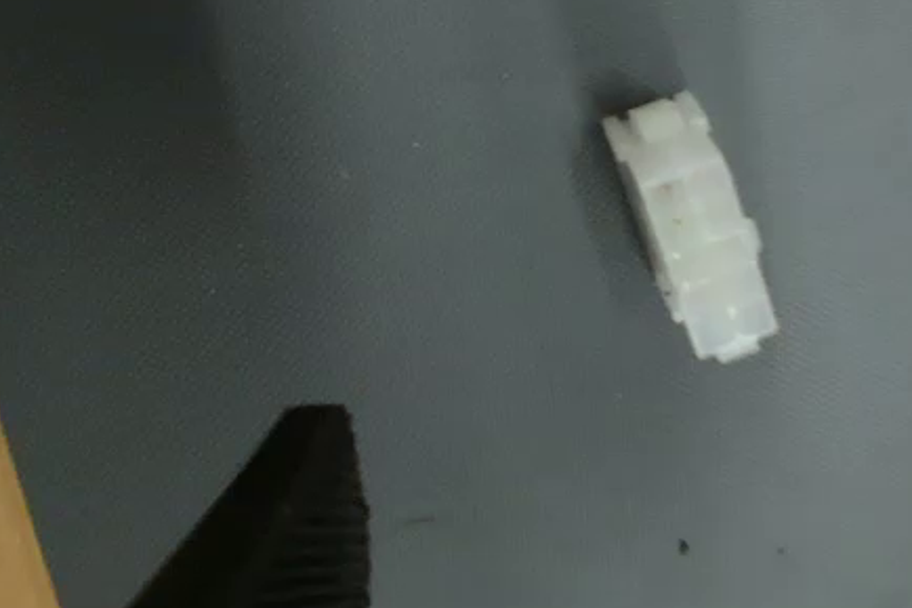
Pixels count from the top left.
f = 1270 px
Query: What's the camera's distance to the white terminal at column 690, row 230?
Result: ~13.9 centimeters
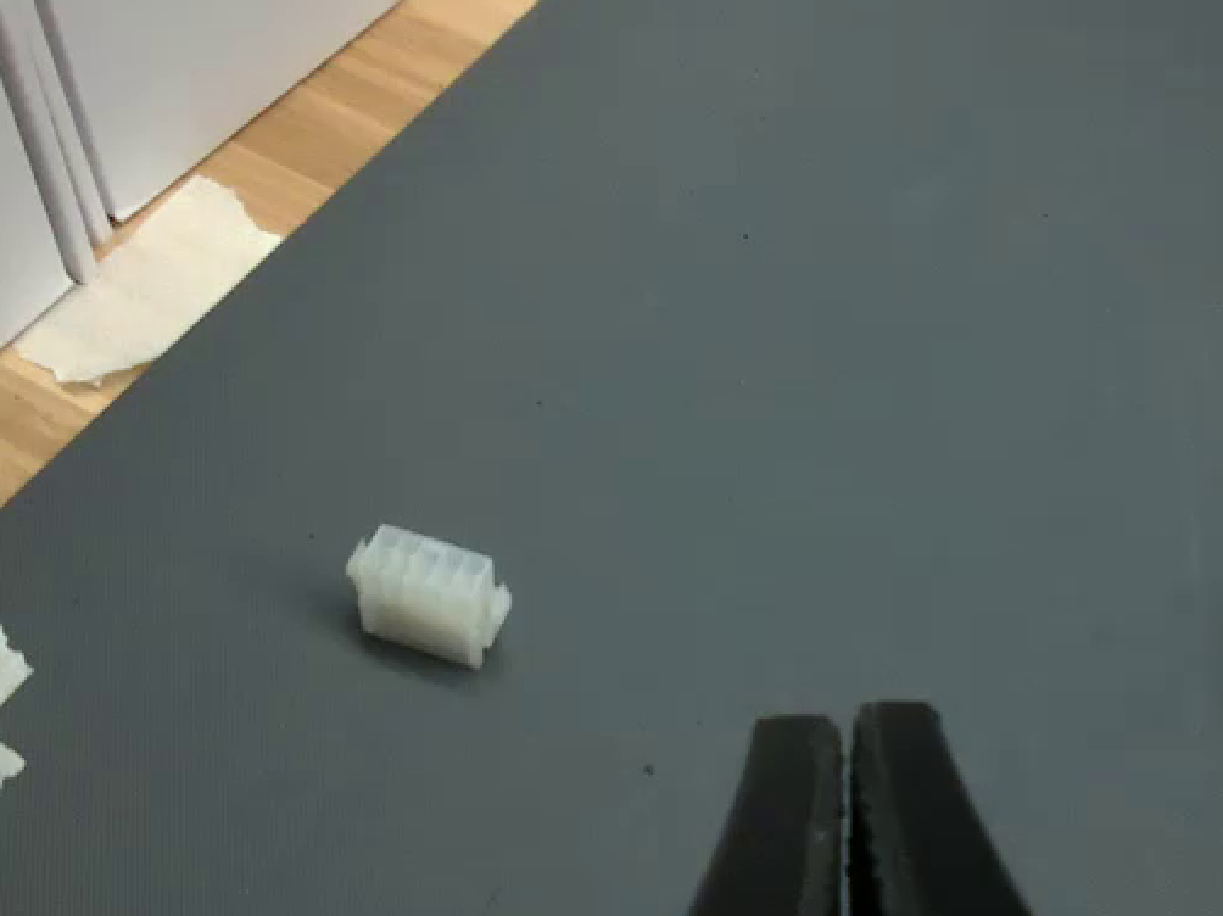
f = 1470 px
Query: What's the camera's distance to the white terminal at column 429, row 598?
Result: ~27.5 centimeters
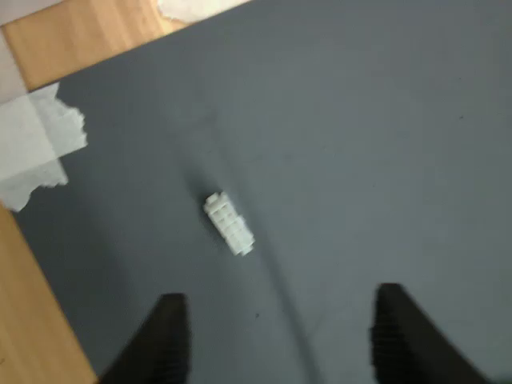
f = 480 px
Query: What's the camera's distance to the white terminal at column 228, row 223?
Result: ~21.5 centimeters
